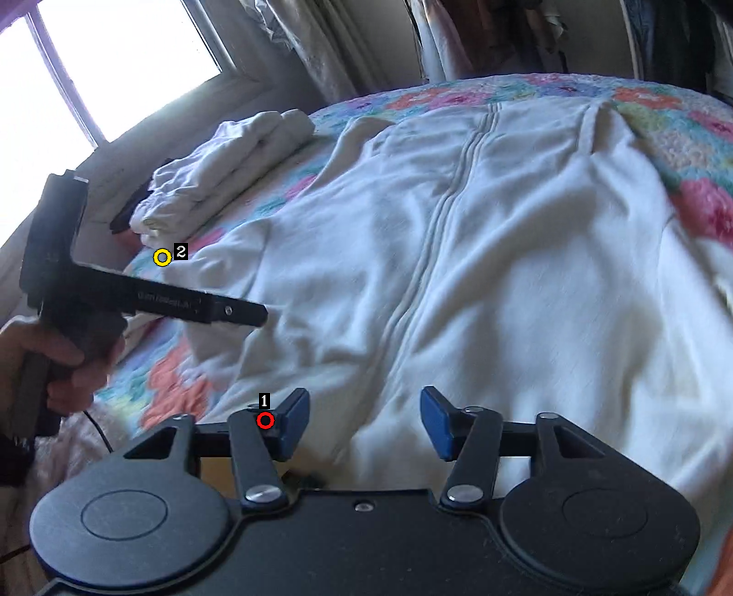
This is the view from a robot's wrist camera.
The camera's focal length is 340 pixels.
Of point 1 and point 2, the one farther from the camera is point 2.
